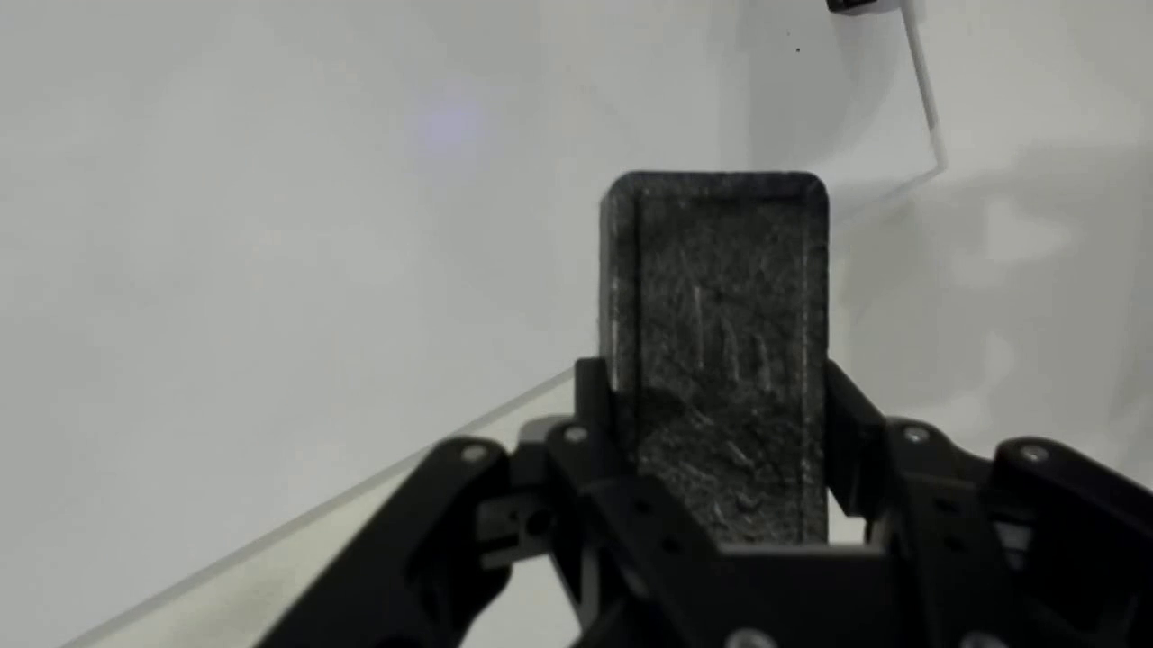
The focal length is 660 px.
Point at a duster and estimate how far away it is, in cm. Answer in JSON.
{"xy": [726, 289], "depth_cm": 14.5}
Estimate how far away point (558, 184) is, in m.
0.289
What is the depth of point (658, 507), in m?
0.096
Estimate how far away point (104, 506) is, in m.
0.223
